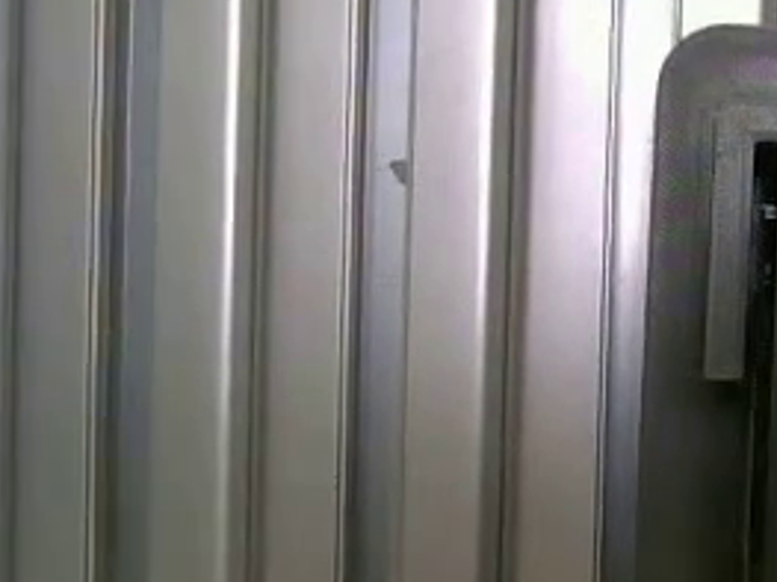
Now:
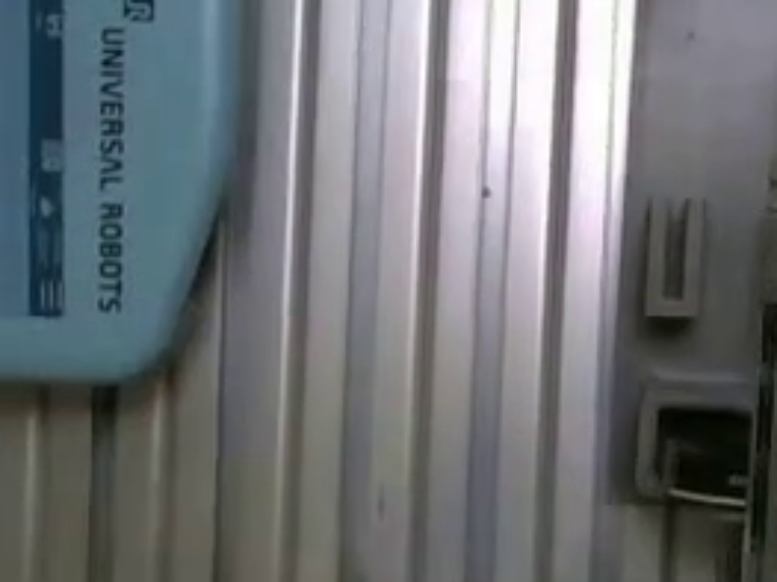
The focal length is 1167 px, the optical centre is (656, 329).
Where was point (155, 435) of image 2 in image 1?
out of view
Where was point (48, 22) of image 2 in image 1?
out of view
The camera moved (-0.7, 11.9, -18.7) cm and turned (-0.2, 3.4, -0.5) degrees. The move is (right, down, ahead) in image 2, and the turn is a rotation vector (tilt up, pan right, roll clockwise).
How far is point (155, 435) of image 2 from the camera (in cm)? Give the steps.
Match in image 1: out of view, so can't triangulate
Estimated depth: about 36.5 cm
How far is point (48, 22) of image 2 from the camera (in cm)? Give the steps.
Match in image 1: out of view, so can't triangulate
Estimated depth: about 32.7 cm
